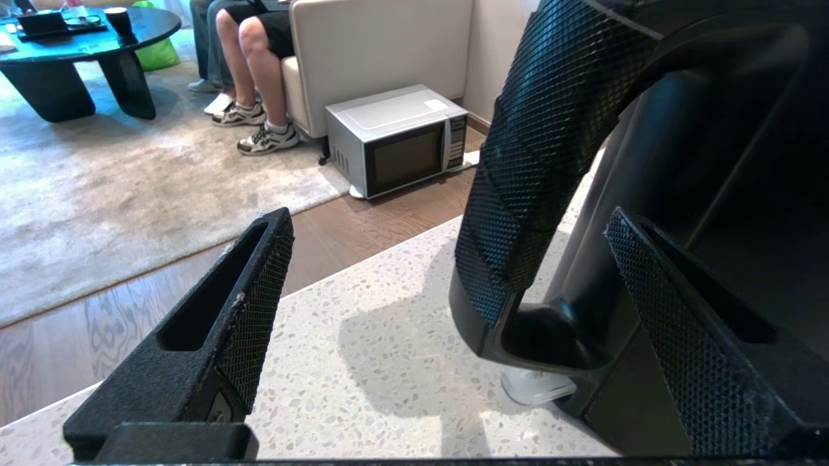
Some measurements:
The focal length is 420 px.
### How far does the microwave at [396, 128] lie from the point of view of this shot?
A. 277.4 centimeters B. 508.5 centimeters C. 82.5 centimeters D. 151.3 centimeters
D. 151.3 centimeters

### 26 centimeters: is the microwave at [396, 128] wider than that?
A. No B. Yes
B. Yes

